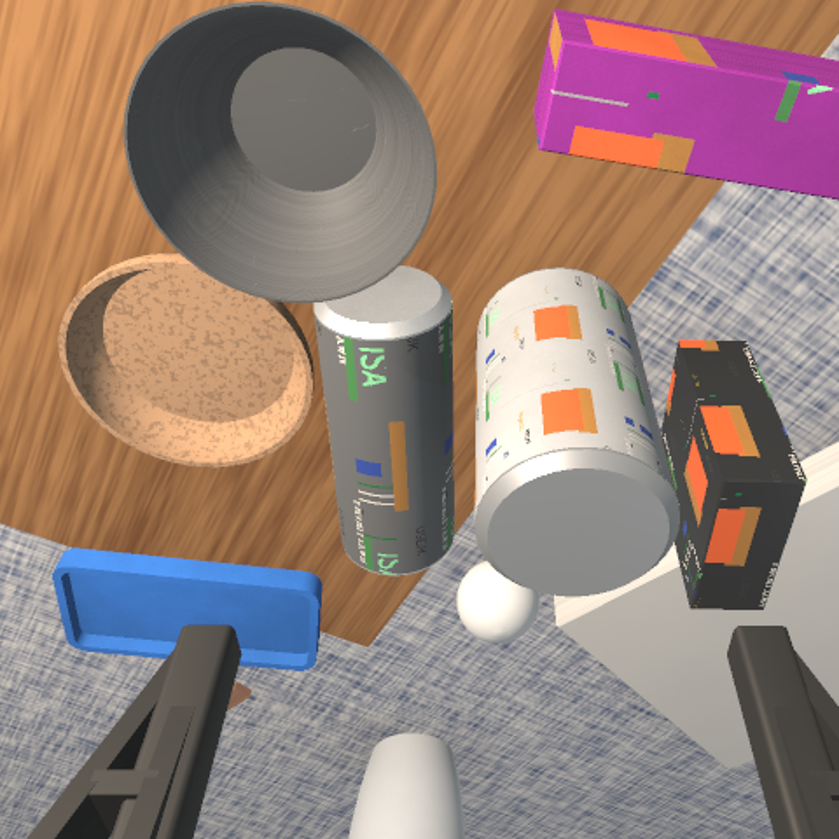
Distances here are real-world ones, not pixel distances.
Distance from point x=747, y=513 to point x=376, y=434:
5.6 inches
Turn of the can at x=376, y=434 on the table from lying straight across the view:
88 deg
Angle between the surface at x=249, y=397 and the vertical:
90 deg
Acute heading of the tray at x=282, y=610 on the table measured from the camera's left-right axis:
6 deg
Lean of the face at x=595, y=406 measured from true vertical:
0 deg
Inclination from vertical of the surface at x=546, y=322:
0 deg
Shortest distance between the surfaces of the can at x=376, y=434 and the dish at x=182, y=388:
0.2 inches
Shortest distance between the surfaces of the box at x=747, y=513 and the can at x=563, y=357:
0.8 inches
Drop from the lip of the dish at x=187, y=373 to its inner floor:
0.7 inches
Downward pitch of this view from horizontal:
52 deg
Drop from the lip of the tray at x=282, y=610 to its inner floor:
0.3 inches
